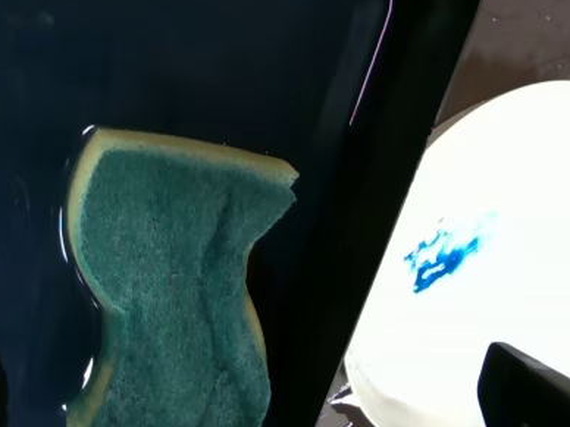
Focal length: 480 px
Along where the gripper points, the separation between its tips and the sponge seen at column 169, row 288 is 5.3cm.
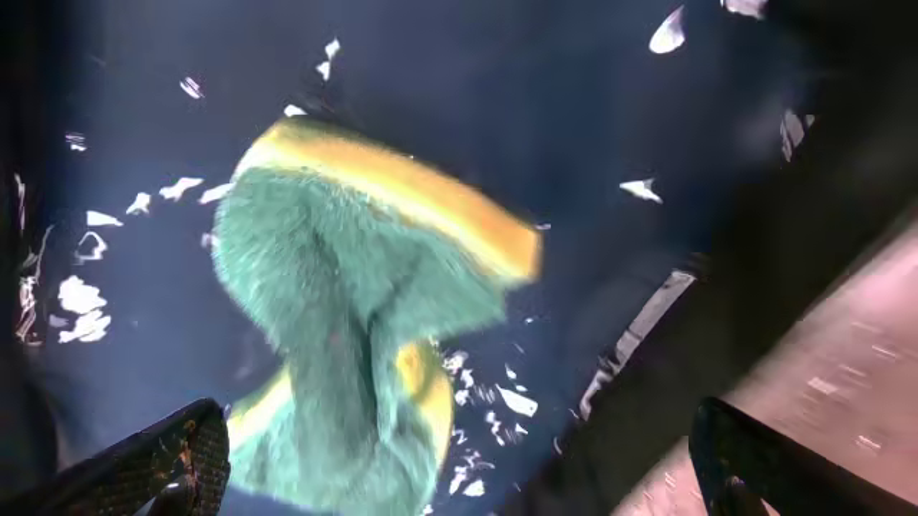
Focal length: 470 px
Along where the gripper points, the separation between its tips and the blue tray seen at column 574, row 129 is 4.9cm.
